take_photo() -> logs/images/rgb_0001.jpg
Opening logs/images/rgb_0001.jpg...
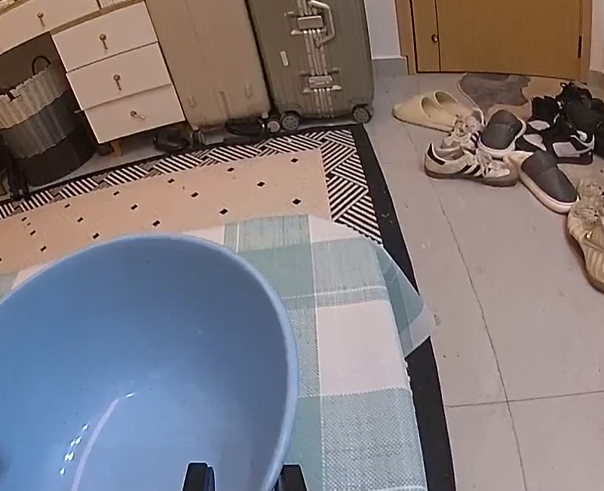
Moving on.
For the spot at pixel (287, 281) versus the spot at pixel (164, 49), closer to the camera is the spot at pixel (287, 281).
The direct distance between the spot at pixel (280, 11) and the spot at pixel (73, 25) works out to 74 cm.
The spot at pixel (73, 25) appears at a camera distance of 144 cm.
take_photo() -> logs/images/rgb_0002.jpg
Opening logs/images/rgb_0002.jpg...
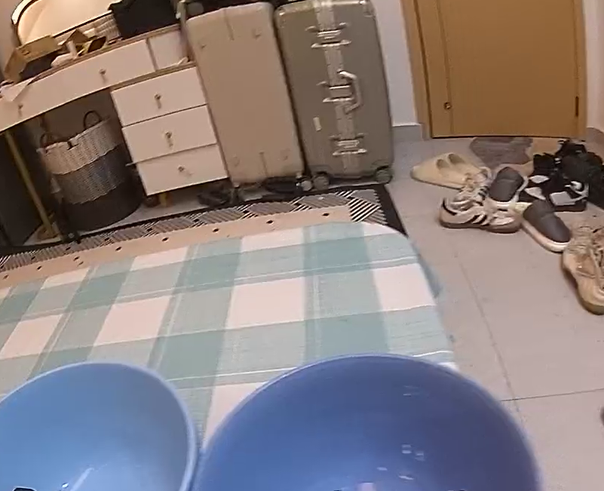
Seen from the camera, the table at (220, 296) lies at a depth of 53 cm.
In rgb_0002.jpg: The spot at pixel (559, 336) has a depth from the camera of 108 cm.
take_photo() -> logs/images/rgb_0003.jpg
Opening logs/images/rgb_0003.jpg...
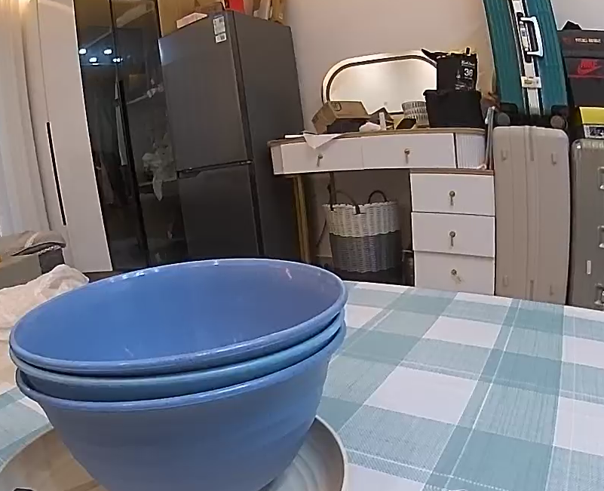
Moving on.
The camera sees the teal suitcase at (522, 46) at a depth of 167 cm.
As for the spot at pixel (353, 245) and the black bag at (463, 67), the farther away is the spot at pixel (353, 245).
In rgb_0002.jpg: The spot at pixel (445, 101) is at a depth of 233 cm.
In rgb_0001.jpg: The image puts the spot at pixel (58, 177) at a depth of 185 cm.
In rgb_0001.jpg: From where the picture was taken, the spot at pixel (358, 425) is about 27 cm away.
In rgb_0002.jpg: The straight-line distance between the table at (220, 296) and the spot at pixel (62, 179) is 181 cm.
